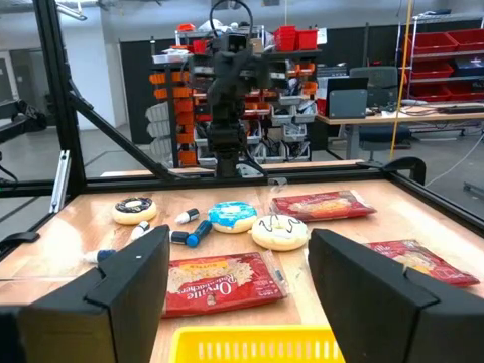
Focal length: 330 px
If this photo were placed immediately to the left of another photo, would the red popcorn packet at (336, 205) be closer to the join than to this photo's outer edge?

yes

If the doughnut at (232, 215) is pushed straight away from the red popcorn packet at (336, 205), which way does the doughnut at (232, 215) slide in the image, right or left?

left

